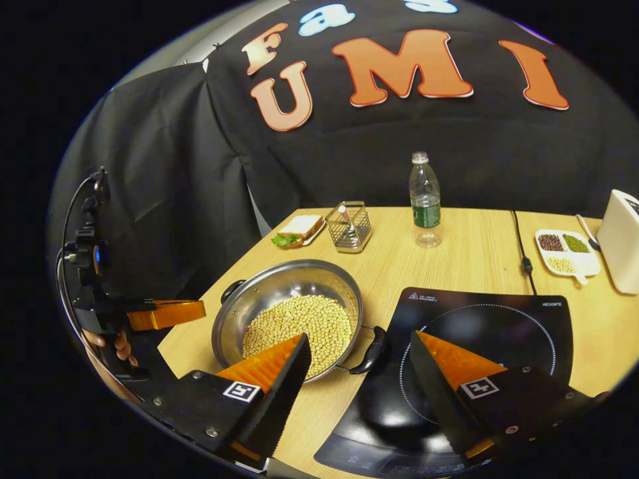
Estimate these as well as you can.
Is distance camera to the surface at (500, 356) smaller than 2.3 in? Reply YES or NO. NO.
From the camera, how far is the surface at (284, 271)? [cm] 39.2 cm.
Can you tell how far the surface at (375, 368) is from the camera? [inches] 8.5 in.
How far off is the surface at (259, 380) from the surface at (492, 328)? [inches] 10.6 in.
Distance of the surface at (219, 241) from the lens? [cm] 94.8 cm.
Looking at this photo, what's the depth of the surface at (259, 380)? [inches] 3.0 in.
